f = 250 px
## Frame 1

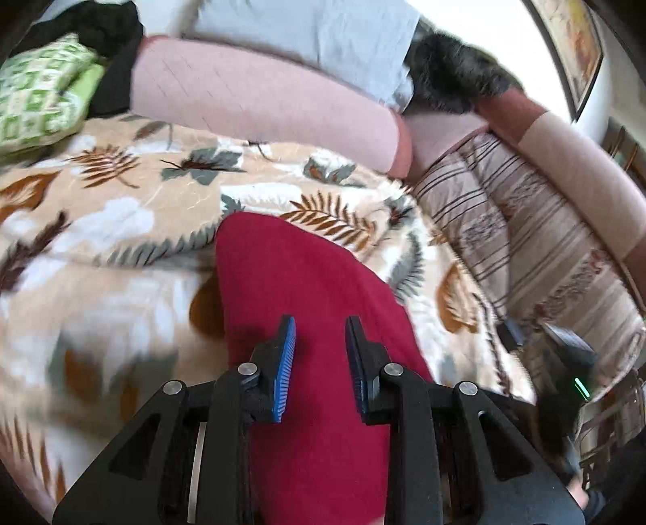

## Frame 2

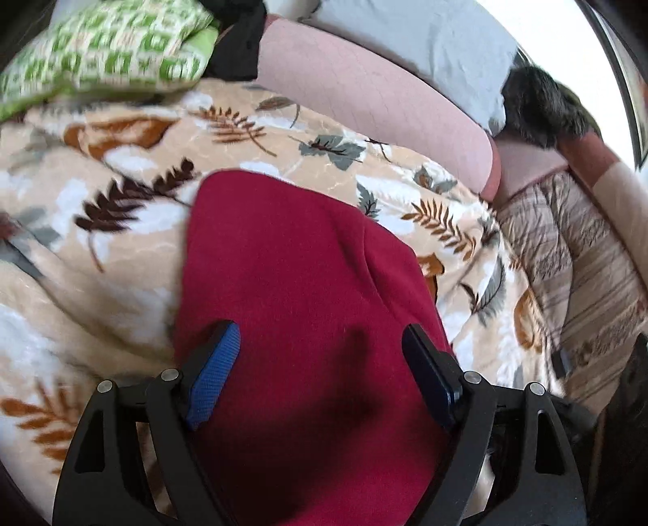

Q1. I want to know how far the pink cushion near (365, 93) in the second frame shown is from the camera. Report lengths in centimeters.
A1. 39.0 cm.

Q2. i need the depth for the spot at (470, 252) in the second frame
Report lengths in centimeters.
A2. 36.6 cm.

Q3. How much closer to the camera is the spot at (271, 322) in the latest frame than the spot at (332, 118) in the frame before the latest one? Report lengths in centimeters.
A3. 33.1 cm.

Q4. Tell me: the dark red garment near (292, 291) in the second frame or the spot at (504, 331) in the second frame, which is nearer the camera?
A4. The dark red garment near (292, 291) in the second frame.

